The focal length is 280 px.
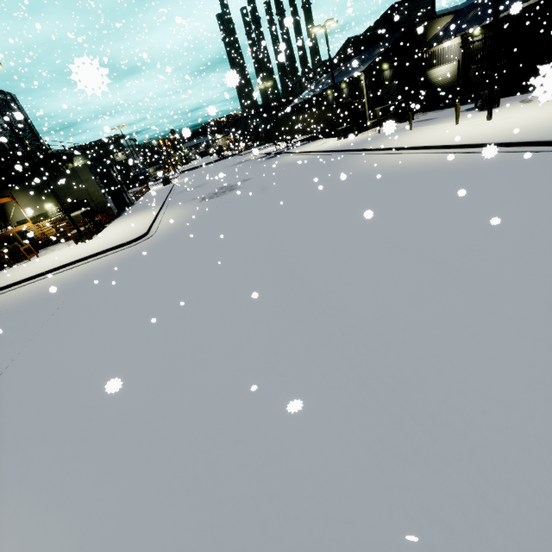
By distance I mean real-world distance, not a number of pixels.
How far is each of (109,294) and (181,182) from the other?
132 feet

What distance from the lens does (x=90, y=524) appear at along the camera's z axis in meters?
3.11

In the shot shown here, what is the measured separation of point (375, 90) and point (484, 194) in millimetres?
36131

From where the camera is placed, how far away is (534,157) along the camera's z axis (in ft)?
30.0

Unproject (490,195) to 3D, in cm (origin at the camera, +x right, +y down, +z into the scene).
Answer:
(590, -222, 760)

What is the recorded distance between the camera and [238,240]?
414 inches

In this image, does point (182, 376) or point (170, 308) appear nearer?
point (182, 376)

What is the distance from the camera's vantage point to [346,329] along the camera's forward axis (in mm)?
4637

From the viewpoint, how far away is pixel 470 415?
9.75ft

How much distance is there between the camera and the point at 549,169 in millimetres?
7961

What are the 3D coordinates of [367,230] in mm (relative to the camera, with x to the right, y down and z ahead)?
(2620, -1291, 7871)

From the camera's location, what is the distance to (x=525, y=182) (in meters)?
7.68

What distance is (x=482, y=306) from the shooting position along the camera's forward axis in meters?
4.22

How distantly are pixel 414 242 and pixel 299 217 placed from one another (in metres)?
5.07

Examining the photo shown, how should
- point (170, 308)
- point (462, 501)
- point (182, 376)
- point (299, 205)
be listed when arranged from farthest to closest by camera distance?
point (299, 205), point (170, 308), point (182, 376), point (462, 501)

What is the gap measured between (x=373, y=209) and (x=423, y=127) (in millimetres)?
15699

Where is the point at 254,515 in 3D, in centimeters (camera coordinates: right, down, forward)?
(-21, 238, 275)

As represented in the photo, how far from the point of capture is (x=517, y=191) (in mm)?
7305

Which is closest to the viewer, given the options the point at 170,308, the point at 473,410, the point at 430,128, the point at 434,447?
the point at 434,447

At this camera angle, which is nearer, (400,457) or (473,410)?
(400,457)

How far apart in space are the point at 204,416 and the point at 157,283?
20.0ft

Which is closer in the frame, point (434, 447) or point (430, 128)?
point (434, 447)

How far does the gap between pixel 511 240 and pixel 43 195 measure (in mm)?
30992
